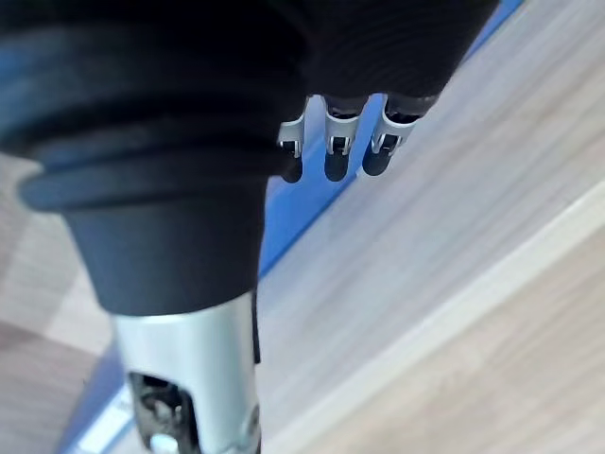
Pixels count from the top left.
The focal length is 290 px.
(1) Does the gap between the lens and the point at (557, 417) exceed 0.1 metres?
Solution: yes
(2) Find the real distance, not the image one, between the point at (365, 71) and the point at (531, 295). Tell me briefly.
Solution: ~0.136 metres
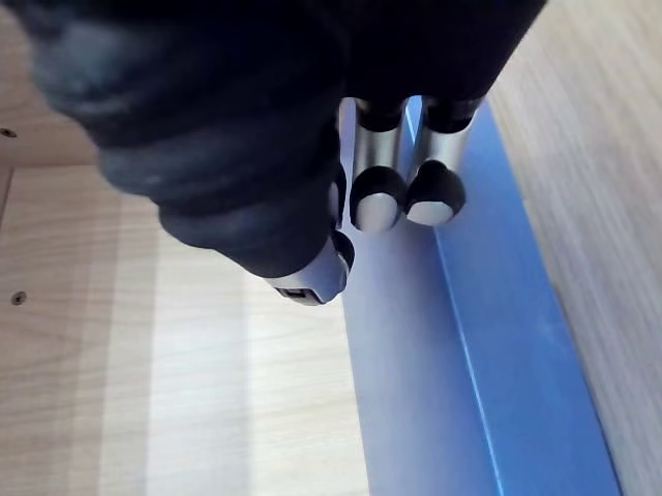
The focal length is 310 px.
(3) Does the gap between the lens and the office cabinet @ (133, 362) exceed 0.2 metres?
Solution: yes
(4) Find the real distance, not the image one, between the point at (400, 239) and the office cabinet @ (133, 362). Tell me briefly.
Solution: ~0.283 metres
